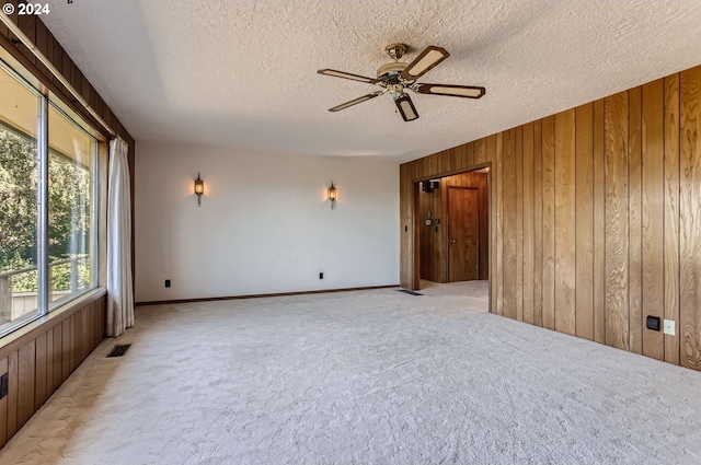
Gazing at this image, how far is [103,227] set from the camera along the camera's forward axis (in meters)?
3.86

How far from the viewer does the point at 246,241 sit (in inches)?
235

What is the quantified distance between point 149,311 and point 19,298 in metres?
2.84

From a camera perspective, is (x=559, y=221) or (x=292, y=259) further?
(x=292, y=259)

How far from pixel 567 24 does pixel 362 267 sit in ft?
16.9

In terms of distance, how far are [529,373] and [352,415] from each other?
1.56 meters

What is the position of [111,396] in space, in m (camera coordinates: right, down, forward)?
(-1.66, 1.14, 2.40)

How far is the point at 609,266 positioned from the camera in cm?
354

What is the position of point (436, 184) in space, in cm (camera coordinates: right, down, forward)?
(196, -110, 793)

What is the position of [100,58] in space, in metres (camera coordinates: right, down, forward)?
(-1.92, -1.34, 2.66)

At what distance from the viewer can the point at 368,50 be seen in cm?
255

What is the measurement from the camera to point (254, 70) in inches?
114

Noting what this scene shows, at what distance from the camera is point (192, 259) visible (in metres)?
5.64

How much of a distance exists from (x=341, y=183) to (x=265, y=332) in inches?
139

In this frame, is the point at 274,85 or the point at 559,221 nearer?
the point at 274,85

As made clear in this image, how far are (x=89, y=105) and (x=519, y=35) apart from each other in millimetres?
3494

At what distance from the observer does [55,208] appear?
2871 millimetres

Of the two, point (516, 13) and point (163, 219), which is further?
point (163, 219)

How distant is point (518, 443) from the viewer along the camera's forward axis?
6.14 feet

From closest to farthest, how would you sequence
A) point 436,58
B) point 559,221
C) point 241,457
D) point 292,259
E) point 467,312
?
point 241,457 < point 436,58 < point 559,221 < point 467,312 < point 292,259

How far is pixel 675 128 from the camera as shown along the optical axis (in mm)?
3018

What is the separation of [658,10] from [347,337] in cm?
351

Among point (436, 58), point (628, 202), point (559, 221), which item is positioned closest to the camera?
point (436, 58)
